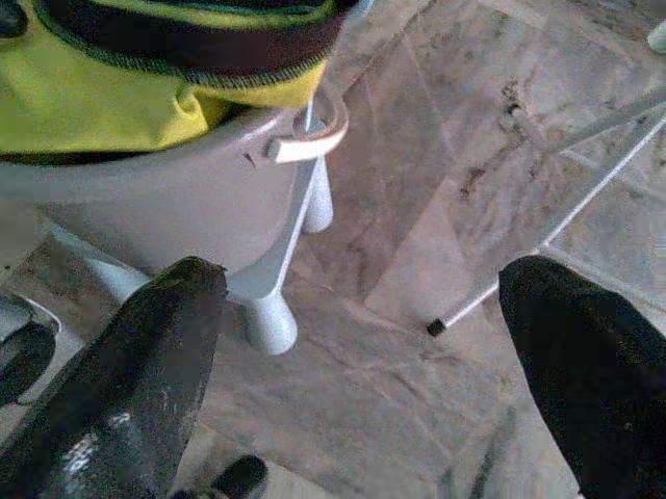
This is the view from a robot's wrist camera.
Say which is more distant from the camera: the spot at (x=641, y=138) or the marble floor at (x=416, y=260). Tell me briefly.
Farther: the marble floor at (x=416, y=260)
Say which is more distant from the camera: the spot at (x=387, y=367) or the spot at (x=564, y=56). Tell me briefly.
Farther: the spot at (x=564, y=56)
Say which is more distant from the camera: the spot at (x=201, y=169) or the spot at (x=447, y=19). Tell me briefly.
Farther: the spot at (x=447, y=19)
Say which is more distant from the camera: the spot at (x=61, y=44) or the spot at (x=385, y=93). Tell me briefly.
Farther: the spot at (x=385, y=93)
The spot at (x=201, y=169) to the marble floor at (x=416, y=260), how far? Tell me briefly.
About 26.6 inches apart.
